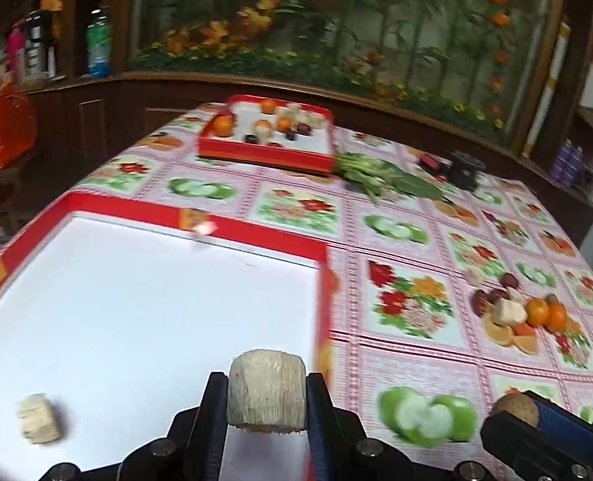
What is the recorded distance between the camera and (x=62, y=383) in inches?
5.51

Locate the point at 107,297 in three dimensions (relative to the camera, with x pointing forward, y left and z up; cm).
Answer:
(19.8, 12.3, -3.4)

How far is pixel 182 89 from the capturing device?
42.73 inches

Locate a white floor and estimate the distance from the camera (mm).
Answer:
[136, 317], 191 mm

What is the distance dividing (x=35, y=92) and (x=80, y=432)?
1293 millimetres

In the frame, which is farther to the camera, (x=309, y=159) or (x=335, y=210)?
(x=309, y=159)

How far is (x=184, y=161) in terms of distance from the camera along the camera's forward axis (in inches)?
15.70

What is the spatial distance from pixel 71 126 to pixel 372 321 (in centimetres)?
127.9

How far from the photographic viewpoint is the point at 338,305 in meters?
0.245

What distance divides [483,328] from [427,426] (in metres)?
0.123

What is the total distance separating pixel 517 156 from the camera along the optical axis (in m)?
1.156

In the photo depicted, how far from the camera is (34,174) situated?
0.911 meters

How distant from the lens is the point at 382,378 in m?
0.199

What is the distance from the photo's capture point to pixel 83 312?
18.3cm

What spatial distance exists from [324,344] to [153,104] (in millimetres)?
1206

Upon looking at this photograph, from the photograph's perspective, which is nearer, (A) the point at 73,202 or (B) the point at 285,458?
(B) the point at 285,458

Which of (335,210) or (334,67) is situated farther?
(334,67)

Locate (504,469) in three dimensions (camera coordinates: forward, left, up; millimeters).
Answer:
(150, -137, -135)

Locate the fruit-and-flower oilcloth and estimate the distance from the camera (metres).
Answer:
[415, 230], 0.364 metres
